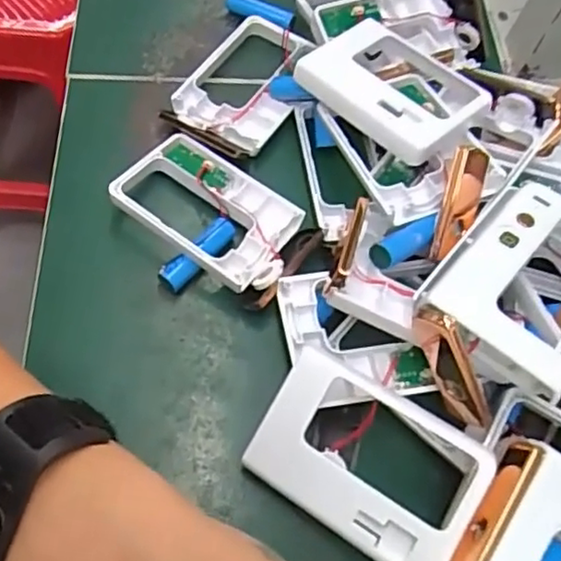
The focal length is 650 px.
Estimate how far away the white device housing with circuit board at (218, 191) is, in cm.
36.9
